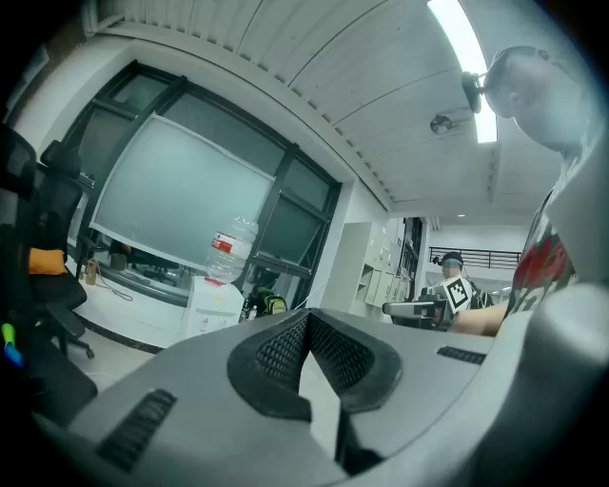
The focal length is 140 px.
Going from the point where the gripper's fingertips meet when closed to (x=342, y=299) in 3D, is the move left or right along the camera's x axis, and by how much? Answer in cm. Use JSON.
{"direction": "right", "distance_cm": 38.5}

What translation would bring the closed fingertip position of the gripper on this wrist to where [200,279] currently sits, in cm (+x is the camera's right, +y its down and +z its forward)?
(-62.9, 17.6, 62.4)

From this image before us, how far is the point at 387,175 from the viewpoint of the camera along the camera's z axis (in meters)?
1.829

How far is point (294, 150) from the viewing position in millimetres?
1588

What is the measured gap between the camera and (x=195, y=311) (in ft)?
2.034

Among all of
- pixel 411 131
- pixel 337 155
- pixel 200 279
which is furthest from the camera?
pixel 337 155

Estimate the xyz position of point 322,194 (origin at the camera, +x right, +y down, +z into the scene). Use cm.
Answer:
(25.2, -66.8, 199.6)

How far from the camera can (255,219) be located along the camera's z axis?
1471mm

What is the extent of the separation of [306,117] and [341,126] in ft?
1.375

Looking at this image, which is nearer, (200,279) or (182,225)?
(200,279)

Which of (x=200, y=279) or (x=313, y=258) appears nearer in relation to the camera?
(x=200, y=279)

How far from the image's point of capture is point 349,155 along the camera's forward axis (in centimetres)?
165.2

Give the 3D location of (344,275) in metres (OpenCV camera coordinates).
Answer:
(0.436, 0.373, 1.496)

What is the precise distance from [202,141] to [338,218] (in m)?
1.789

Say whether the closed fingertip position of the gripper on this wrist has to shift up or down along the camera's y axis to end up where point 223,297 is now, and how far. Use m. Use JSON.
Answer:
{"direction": "down", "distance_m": 0.264}

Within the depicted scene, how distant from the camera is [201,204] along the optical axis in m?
1.162

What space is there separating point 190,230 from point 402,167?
255.7 cm

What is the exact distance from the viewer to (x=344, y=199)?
6.185 ft

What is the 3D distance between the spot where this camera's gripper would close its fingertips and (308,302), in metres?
1.780

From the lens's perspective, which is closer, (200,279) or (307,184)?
(200,279)

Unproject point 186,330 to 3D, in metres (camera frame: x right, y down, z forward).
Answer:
(-0.672, 0.510, 0.599)

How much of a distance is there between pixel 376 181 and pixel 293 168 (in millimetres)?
1278

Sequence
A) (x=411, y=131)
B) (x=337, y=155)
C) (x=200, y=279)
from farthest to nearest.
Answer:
(x=337, y=155) → (x=411, y=131) → (x=200, y=279)

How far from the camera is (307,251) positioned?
1941mm

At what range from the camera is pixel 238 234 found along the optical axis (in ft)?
2.638

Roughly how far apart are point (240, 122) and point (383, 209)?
8.092ft

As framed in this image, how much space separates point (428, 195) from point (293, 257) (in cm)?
226.6
